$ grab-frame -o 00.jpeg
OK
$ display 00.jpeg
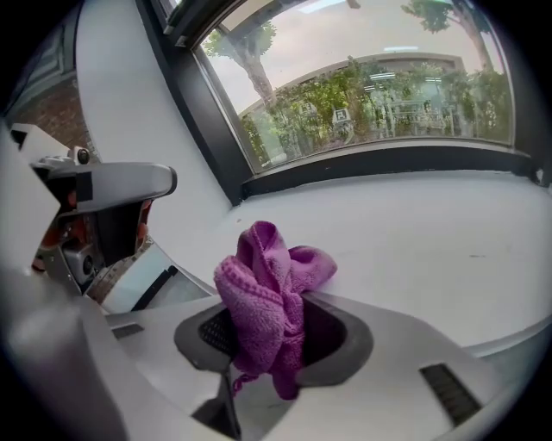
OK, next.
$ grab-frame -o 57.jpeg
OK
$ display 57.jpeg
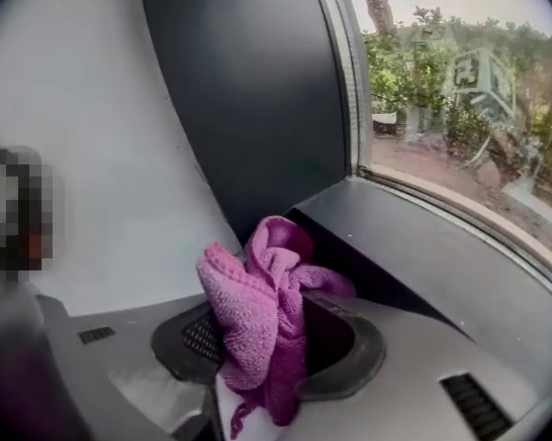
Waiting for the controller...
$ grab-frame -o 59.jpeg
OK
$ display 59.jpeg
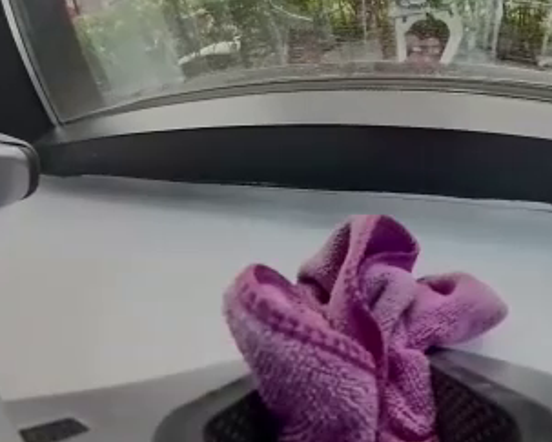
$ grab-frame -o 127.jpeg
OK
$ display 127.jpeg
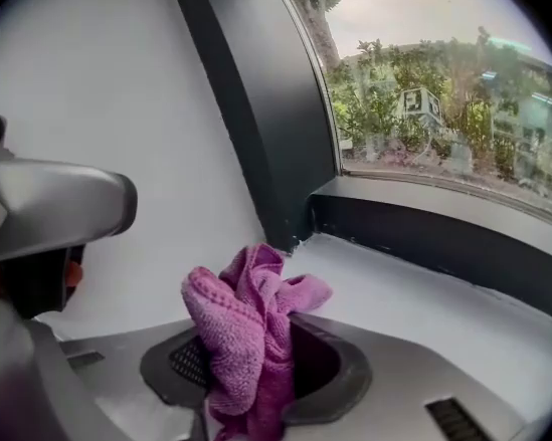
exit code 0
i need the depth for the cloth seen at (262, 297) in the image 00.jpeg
6.4 cm
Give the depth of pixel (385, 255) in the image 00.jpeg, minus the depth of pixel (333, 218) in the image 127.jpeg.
-5.5 cm
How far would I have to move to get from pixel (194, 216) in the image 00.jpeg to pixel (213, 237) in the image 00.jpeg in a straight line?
8.6 cm
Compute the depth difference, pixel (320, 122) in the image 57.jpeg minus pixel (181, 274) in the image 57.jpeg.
-5.0 cm
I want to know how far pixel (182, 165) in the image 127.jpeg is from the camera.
11.4 cm
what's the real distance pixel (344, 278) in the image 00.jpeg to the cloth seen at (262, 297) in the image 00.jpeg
8.8 cm
